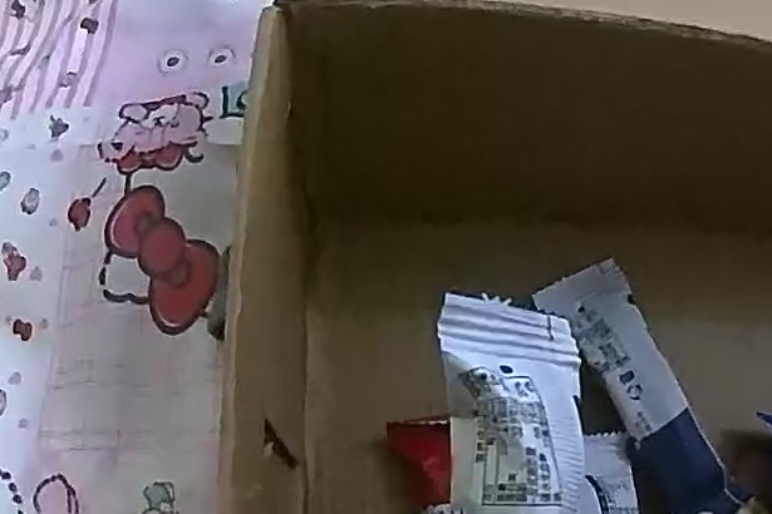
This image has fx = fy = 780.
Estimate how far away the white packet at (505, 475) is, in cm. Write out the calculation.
Actual size ≈ 2.0 cm
Edge pixels: (452, 478), (583, 472)
Size in pixels = √((583 - 452)² + (478 - 472)²) = 131 px
Depth = focal length × actual size / size in pixels = 780 × 2.0 / 131 = 11.9 cm
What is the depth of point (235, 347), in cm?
12.5
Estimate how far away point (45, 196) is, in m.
0.256
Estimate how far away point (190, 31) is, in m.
0.327
